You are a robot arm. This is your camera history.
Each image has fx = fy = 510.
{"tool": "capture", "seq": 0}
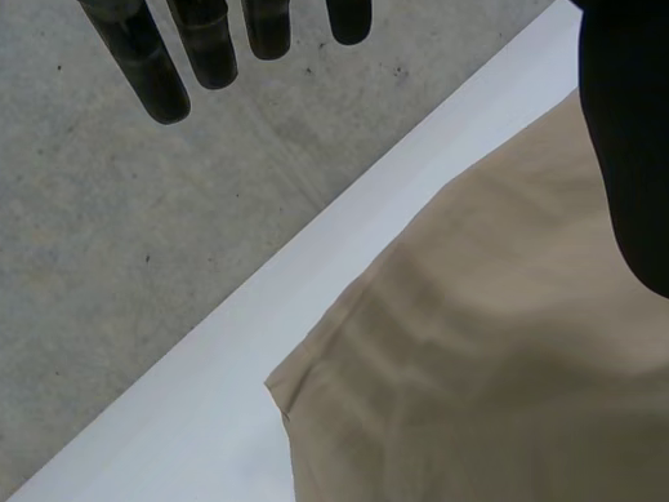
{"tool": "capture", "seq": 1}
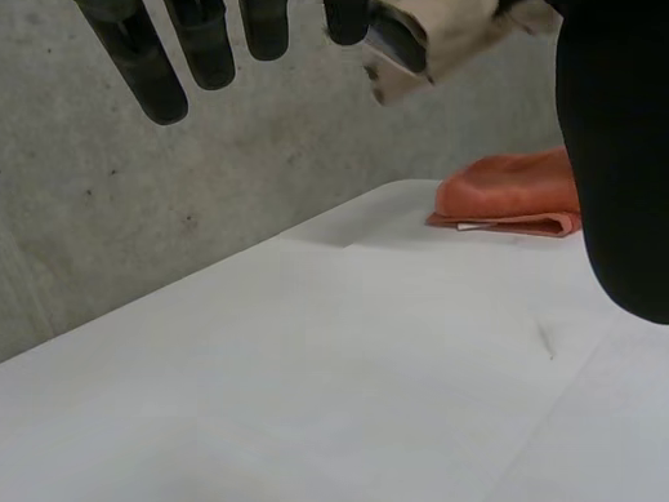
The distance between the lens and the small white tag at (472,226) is 64.0 cm.
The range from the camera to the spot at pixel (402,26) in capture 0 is 70.4 cm.
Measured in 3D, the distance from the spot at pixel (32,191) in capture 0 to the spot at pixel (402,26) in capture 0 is 51.5 cm.
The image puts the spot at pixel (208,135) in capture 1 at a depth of 73.1 cm.
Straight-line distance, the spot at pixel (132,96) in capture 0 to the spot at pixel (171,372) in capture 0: 31.6 cm.
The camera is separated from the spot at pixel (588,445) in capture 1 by 29.0 cm.
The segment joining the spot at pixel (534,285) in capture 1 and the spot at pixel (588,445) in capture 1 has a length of 20.7 cm.
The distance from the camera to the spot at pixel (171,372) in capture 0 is 55.4 cm.
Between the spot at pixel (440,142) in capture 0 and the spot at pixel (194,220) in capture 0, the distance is 31.0 cm.
